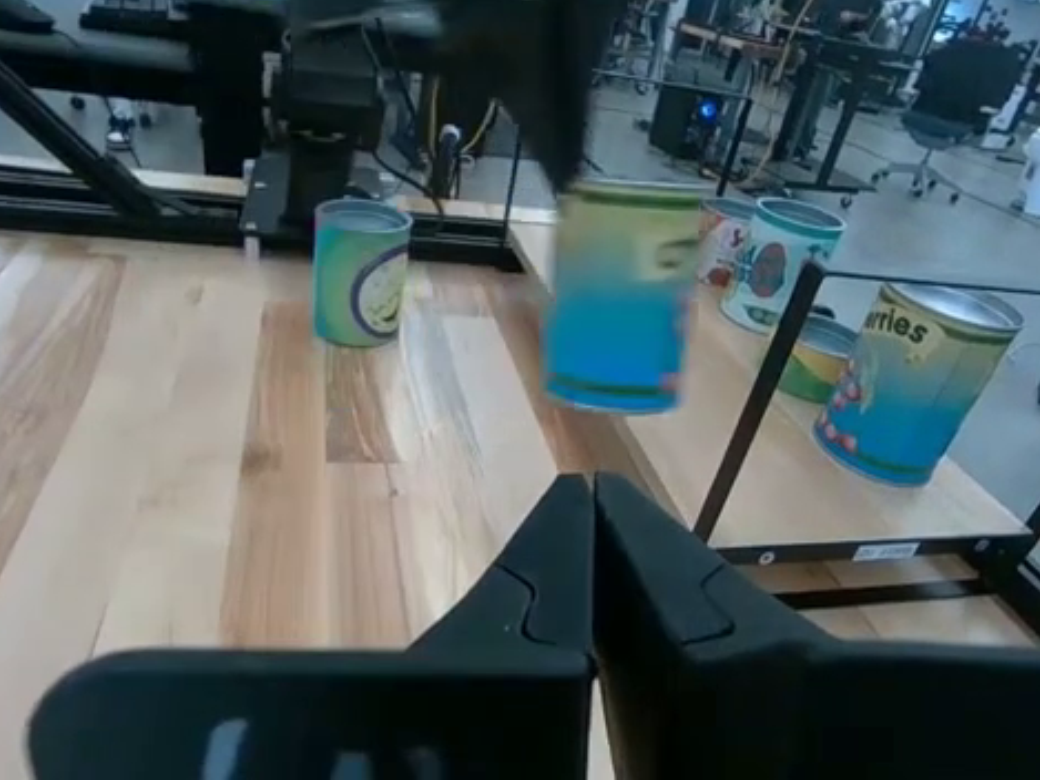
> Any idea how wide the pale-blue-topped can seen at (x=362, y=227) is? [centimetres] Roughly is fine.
6 cm
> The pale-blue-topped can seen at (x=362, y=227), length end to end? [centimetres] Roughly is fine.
10 cm
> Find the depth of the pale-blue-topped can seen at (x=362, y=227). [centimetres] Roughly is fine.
48 cm
